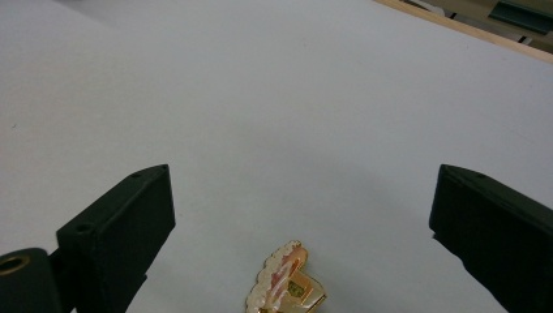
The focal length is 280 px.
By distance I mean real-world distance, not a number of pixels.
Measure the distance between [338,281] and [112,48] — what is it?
0.23 m

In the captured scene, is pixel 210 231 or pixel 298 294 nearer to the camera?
pixel 298 294

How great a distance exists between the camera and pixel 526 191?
0.18 metres

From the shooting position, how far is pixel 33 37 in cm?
21.5

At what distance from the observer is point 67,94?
18.2 cm

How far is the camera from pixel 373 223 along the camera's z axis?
0.501ft

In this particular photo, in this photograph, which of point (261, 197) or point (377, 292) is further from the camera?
point (261, 197)

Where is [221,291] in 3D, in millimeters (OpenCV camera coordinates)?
(-24, 58, 122)

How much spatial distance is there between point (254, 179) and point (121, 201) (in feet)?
0.32

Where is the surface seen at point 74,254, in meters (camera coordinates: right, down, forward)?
(-0.041, 0.020, 0.057)

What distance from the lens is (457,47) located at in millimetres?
298

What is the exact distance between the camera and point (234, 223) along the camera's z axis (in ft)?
0.47

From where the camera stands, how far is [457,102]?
235mm

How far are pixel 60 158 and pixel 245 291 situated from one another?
0.12 m

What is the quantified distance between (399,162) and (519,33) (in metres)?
1.34

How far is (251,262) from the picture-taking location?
0.13 m

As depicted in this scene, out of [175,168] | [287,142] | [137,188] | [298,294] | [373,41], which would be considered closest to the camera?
[137,188]

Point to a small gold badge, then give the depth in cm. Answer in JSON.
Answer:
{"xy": [287, 279], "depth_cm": 12.0}
